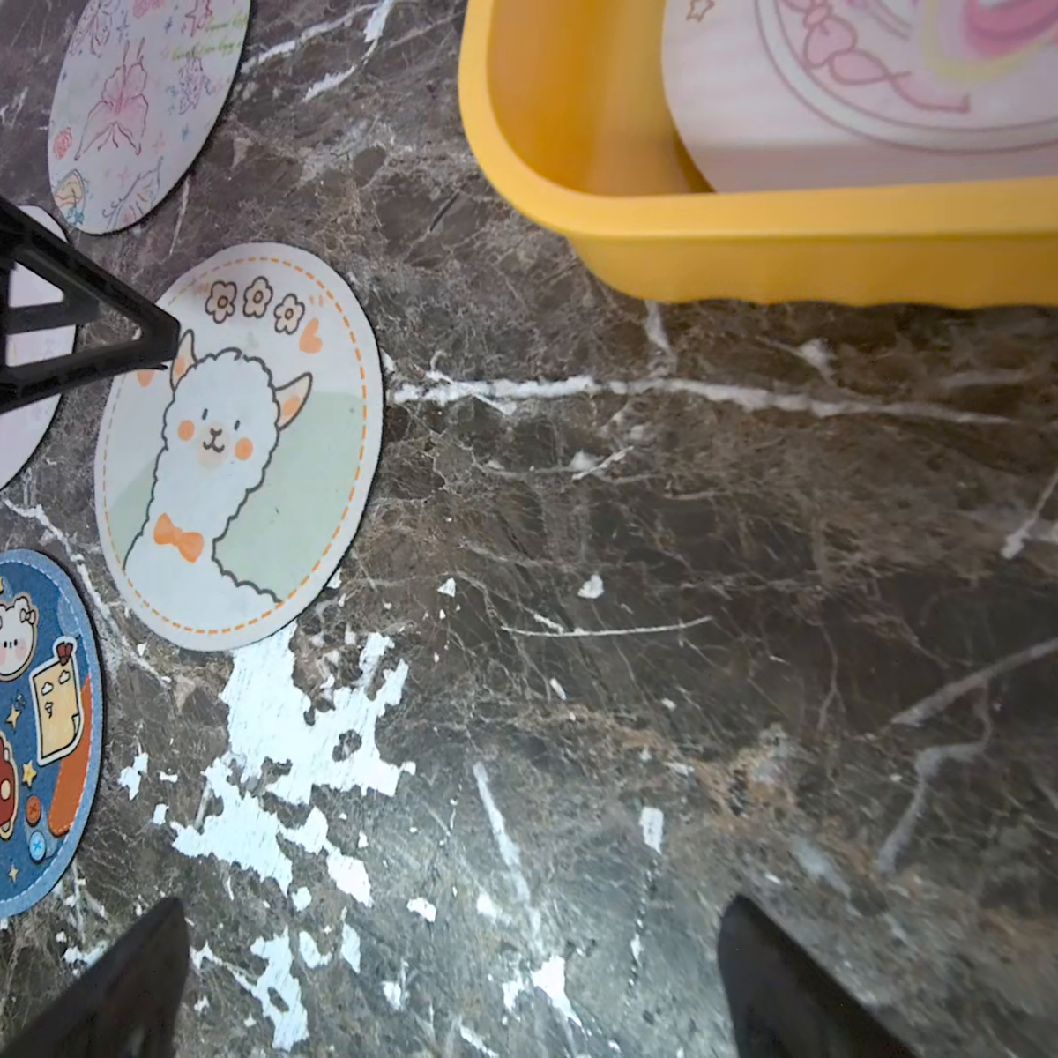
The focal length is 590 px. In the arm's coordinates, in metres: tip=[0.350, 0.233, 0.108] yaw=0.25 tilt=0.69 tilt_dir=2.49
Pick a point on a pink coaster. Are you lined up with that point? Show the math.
Pink coaster: at (982, 82)
Going straight down, the gripper lands at: (611, 725)
Offset right in the image ≈ 0.091 m
Offset up in the image ≈ 0.155 m
Image right, in the arm's axes = (cos(yaw), sin(yaw)) = (cos(0.25), sin(0.25)) = (0.969, 0.247)
Image up, in the arm's axes = (-sin(yaw), cos(yaw)) = (-0.247, 0.969)
Move = offset right * image right + offset up * image up = 0.091 * (0.969, 0.247) + 0.155 * (-0.247, 0.969) = (0.050, 0.173) m
Goal = tip + move = (0.350, 0.233) + (0.050, 0.173) = (0.400, 0.406) m
Distance to move = sqrt(0.050^2 + 0.173^2) = 0.180 m
Lined up (within 0.02 m)? 0.180 >= 0.02, so no
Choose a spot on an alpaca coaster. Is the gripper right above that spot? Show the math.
Alpaca coaster: at (239, 448)
Going straight down, the gripper lands at: (611, 725)
Offset right in the image ≈ -0.167 m
Offset up in the image ≈ 0.095 m
Image right, in the arm's axes = (cos(yaw), sin(yaw)) = (cos(0.25), sin(0.25)) = (0.969, 0.247)
Image up, in the arm's axes = (-sin(yaw), cos(yaw)) = (-0.247, 0.969)
Move = offset right * image right + offset up * image up = -0.167 * (0.969, 0.247) + 0.095 * (-0.247, 0.969) = (-0.185, 0.051) m
Goal = tip + move = (0.350, 0.233) + (-0.185, 0.051) = (0.165, 0.284) m
Distance to move = sqrt((-0.185)^2 + 0.051^2) = 0.192 m
Lined up (within 0.02 m)? 0.192 >= 0.02, so no
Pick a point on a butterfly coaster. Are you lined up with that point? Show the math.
Butterfly coaster: at (148, 100)
Going straight down, the gripper lands at: (611, 725)
Offset right in the image ≈ -0.254 m
Offset up in the image ≈ 0.286 m
Image right, in the arm's axes = (cos(yaw), sin(yaw)) = (cos(0.25), sin(0.25)) = (0.969, 0.247)
Image up, in the arm's axes = (-sin(yaw), cos(yaw)) = (-0.247, 0.969)
Move = offset right * image right + offset up * image up = -0.254 * (0.969, 0.247) + 0.286 * (-0.247, 0.969) = (-0.317, 0.214) m
Goal = tip + move = (0.350, 0.233) + (-0.317, 0.214) = (0.033, 0.447) m
Distance to move = sqrt((-0.317)^2 + 0.214^2) = 0.382 m
Lined up (within 0.02 m)? 0.382 >= 0.02, so no
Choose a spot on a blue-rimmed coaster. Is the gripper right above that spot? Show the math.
Blue-rimmed coaster: at (11, 733)
Going straight down, the gripper lands at: (611, 725)
Offset right in the image ≈ -0.322 m
Offset up in the image ≈ -0.042 m
Image right, in the arm's axes = (cos(yaw), sin(yaw)) = (cos(0.25), sin(0.25)) = (0.969, 0.247)
Image up, in the arm's axes = (-sin(yaw), cos(yaw)) = (-0.247, 0.969)
Move = offset right * image right + offset up * image up = -0.322 * (0.969, 0.247) + (-0.042) * (-0.247, 0.969) = (-0.302, -0.120) m
Goal = tip + move = (0.350, 0.233) + (-0.302, -0.120) = (0.048, 0.113) m
Distance to move = sqrt((-0.302)^2 + (-0.120)^2) = 0.325 m
Lined up (within 0.02 m)? 0.325 >= 0.02, so no
